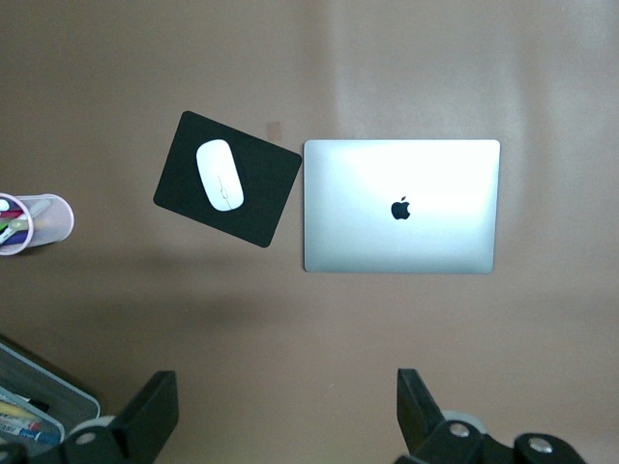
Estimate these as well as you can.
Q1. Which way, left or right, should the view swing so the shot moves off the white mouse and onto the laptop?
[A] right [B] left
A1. A

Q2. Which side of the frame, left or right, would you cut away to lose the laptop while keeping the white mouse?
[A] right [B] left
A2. A

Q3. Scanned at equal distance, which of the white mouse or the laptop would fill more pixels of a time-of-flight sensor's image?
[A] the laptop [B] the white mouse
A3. A

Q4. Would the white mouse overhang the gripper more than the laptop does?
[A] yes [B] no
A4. B

